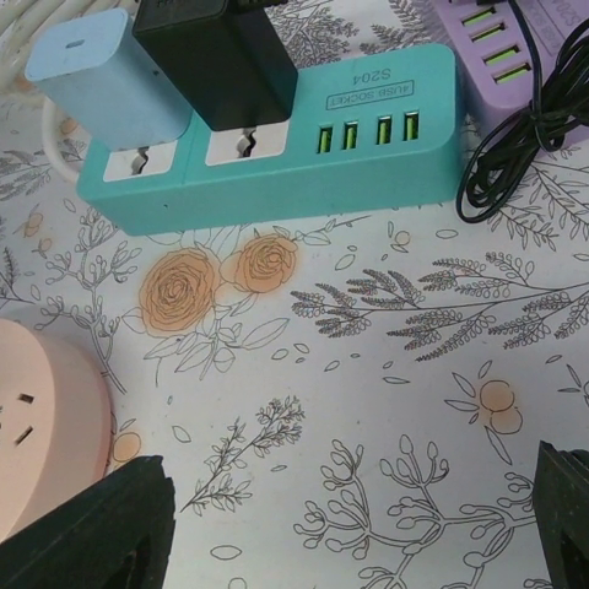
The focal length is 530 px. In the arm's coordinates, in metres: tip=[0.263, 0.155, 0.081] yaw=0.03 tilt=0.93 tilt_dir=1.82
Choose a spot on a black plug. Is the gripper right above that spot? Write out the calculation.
Black plug: pixel (211, 42)
Where the gripper would land: (435, 514)
Gap right in the picture ≈ -0.048 m
Gap up in the picture ≈ 0.133 m
Picture right, in the arm's axes = (cos(yaw), sin(yaw)) = (cos(0.03), sin(0.03)) = (1.000, 0.030)
Picture up, in the arm's axes = (-sin(yaw), cos(yaw)) = (-0.030, 1.000)
Move = gap right × picture right + gap up × picture up = -0.048 × (1.000, 0.030) + 0.133 × (-0.030, 1.000) = (-0.052, 0.132) m
Target = tip + move = (0.263, 0.155) + (-0.052, 0.132) = (0.211, 0.287) m
Distance to move = √((-0.052)² + 0.132²) = 0.142 m
Lined up (within 0.02 m)? 0.142 ≥ 0.02, so no
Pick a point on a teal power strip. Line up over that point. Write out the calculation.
Teal power strip: pixel (363, 153)
Where the gripper would land: (435, 514)
Gap right in the picture ≈ -0.011 m
Gap up in the picture ≈ 0.112 m
Picture right, in the arm's axes = (cos(yaw), sin(yaw)) = (cos(0.03), sin(0.03)) = (1.000, 0.030)
Picture up, in the arm's axes = (-sin(yaw), cos(yaw)) = (-0.030, 1.000)
Move = gap right × picture right + gap up × picture up = -0.011 × (1.000, 0.030) + 0.112 × (-0.030, 1.000) = (-0.014, 0.112) m
Target = tip + move = (0.263, 0.155) + (-0.014, 0.112) = (0.249, 0.267) m
Distance to move = √((-0.014)² + 0.112²) = 0.113 m
Already lined up (within 0.02 m)? 0.113 ≥ 0.02, so no
